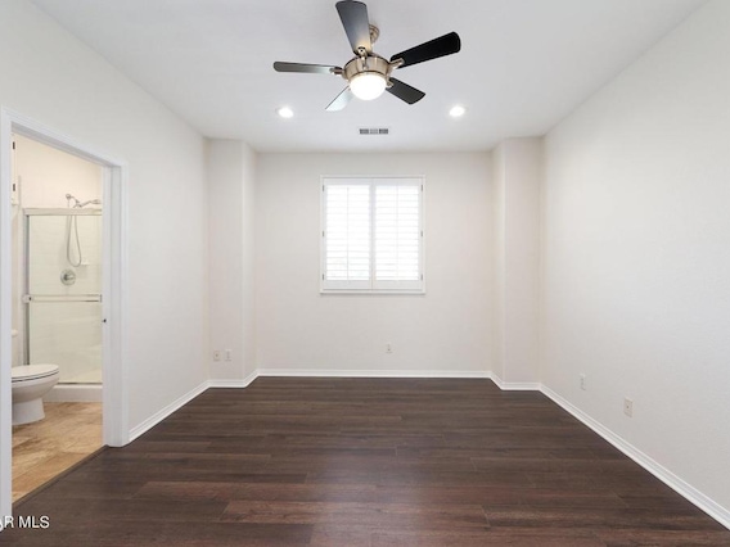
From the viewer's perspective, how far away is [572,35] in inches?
83.3

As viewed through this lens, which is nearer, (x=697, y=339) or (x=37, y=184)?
(x=697, y=339)

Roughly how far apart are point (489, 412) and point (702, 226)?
2.10 meters

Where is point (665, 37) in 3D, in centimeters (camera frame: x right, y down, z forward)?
(184, -145, 211)

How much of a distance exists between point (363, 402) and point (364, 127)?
8.94 ft

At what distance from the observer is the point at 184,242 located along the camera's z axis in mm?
3372

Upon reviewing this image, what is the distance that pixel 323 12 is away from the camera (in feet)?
6.36

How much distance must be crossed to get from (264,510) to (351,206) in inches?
124

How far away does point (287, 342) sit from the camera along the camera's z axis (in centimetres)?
423

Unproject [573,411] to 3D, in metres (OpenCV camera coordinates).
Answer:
(1.88, 1.24, 3.09)

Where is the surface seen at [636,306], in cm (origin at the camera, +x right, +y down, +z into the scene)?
(187, 23, 236)

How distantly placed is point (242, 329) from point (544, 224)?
3464 mm

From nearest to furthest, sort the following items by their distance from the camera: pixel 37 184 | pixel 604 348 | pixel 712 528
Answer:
pixel 712 528 → pixel 604 348 → pixel 37 184

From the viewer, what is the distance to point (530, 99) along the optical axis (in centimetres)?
290

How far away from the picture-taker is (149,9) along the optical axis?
6.37ft

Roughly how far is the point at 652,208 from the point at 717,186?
0.43m

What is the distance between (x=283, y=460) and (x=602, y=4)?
11.0 feet

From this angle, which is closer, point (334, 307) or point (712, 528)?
point (712, 528)

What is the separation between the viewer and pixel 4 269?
1724 millimetres

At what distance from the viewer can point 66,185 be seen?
3.68 metres

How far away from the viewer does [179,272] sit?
3290mm

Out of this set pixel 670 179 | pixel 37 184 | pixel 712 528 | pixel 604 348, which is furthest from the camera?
pixel 37 184

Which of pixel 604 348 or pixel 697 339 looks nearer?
pixel 697 339
